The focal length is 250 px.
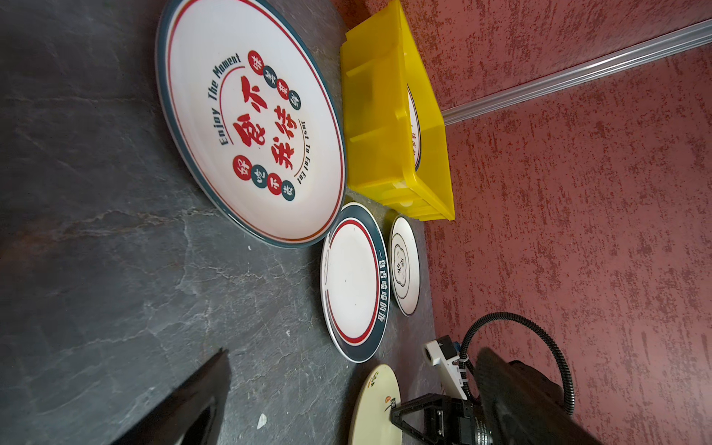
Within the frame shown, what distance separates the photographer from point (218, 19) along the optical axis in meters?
0.185

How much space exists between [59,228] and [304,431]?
0.224 m

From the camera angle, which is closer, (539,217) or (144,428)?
(144,428)

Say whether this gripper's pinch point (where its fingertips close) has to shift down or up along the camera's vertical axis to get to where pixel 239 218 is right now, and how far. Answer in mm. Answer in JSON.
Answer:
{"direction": "up", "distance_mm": 52}

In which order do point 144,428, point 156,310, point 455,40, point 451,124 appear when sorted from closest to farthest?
point 144,428, point 156,310, point 455,40, point 451,124

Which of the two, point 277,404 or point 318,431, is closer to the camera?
point 277,404

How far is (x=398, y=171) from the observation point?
1.015 feet

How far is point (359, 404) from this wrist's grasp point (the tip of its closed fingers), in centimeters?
24.4

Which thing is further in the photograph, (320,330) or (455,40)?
(455,40)

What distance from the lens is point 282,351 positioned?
21.5cm

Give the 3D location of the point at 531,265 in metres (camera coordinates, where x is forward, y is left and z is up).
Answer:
(0.672, -0.477, -0.112)

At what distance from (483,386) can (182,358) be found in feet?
0.525

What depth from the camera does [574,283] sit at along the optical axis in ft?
2.054

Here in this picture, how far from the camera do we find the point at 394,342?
0.436 meters

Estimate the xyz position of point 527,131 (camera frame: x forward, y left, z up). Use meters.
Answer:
(0.698, -0.487, 0.235)

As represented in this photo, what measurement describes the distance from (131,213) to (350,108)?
295mm

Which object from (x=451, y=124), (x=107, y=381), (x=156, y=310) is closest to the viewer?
(x=107, y=381)

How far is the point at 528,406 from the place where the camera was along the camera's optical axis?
2.67 inches

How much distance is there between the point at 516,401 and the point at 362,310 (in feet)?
0.901

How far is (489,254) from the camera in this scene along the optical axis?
720 mm

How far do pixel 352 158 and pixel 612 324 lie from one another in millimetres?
724

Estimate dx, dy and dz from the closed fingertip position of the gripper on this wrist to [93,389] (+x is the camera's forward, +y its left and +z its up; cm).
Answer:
(2.0, 11.9, -2.1)

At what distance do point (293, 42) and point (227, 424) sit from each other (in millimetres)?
305

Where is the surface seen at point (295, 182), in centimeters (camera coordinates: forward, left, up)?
(24.8, 5.7, 3.6)

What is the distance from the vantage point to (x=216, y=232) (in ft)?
0.580

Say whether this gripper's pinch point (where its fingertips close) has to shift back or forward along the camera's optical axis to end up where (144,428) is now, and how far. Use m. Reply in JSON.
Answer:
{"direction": "back", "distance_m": 0.032}

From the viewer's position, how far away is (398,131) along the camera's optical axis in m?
0.310
